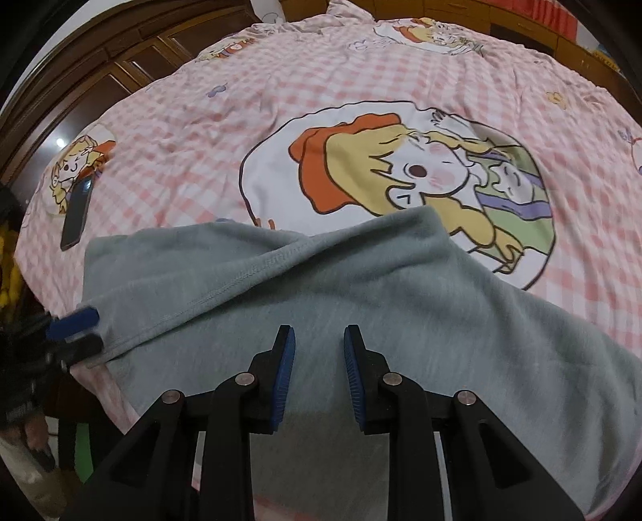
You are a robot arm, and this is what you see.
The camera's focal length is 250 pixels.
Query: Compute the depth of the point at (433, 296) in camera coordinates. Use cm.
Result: 13 centimeters
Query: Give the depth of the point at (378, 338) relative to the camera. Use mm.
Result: 128 millimeters
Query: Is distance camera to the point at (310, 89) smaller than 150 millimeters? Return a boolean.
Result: false
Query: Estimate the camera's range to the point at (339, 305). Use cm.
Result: 14 centimeters
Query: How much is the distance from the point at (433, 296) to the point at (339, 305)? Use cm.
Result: 5 centimeters
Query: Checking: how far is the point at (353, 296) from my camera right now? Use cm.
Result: 14 centimeters
